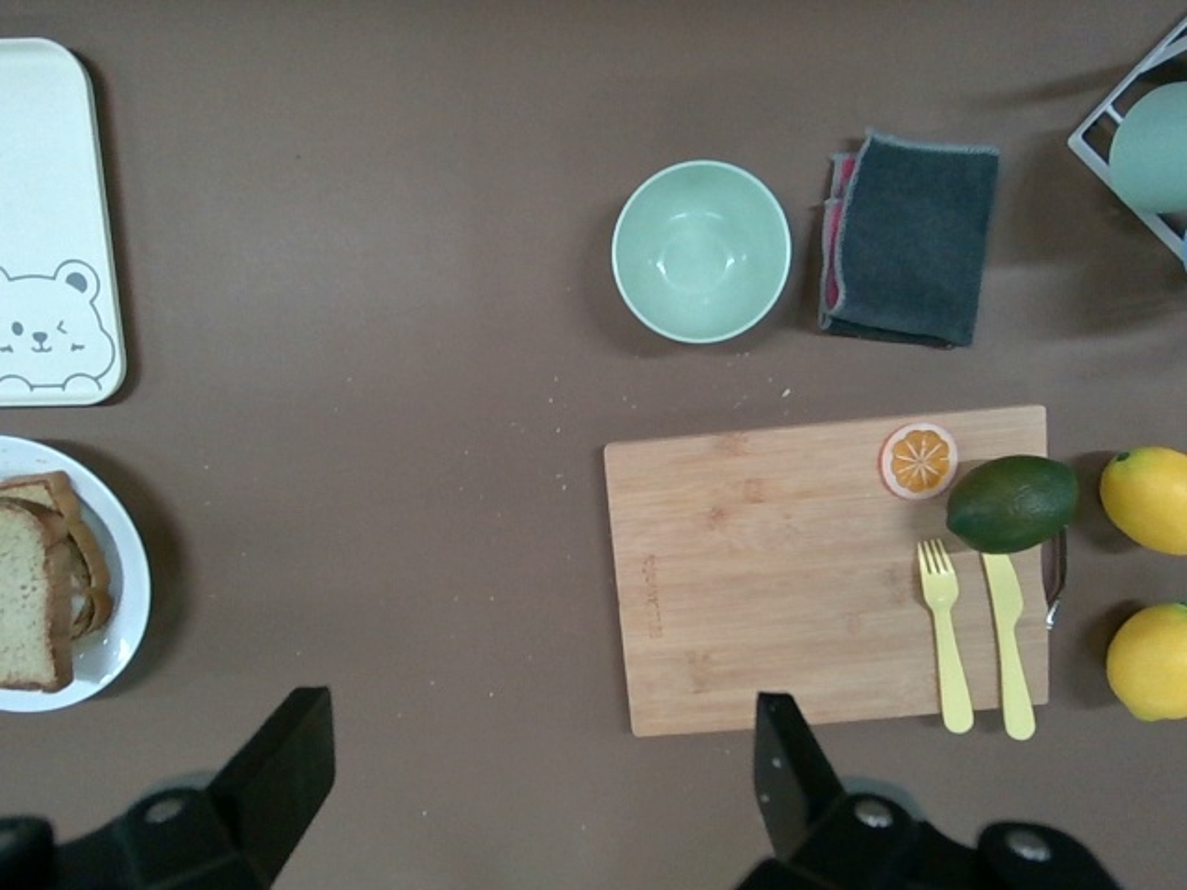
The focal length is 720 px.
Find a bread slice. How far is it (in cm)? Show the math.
Position in the image: (34, 551)
Opposite edges: (36, 505), (36, 688)
Size in the image = 688 - 505 = 183 px
Actual size: about 13.6 cm
Distance from the camera = focal length * actual size / size in the image = 720 * 13.6 / 183 = 53.5 cm
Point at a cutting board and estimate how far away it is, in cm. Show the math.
Position in the image: (768, 570)
Opposite edges: (823, 423), (849, 720)
Size in the image = sqrt((849 - 823)^2 + (720 - 423)^2) = 298 px
Actual size: about 23.9 cm
Distance from the camera = focal length * actual size / size in the image = 720 * 23.9 / 298 = 57.7 cm
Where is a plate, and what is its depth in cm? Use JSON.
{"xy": [104, 649], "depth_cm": 57.8}
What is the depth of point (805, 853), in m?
0.10
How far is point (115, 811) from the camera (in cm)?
62.2
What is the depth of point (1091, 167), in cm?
51.2
